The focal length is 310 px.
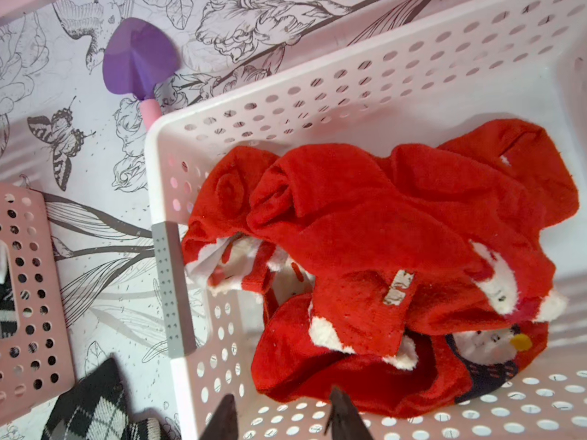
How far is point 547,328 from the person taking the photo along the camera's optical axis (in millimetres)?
206

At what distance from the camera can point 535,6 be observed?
180 mm

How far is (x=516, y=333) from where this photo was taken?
0.675ft

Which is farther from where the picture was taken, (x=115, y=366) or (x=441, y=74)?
(x=115, y=366)

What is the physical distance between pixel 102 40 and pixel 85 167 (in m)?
0.128

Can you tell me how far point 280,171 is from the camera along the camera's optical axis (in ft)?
0.651

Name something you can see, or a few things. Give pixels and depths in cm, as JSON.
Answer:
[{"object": "white basket", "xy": [423, 79], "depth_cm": 22.3}]

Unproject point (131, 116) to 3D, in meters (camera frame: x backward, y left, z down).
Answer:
(-0.313, 0.164, -0.096)

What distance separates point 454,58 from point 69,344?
40.1 centimetres

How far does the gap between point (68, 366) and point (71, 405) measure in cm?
3.7

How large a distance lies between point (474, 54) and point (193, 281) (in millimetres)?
229

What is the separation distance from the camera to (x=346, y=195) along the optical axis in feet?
0.565

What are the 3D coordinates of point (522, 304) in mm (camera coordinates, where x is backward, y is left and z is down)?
(-162, -118, 41)

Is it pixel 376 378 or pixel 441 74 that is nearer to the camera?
pixel 376 378

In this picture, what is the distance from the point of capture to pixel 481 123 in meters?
0.240

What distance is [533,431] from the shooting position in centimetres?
15.0

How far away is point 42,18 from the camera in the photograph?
0.355 metres

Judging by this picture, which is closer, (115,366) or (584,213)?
(584,213)
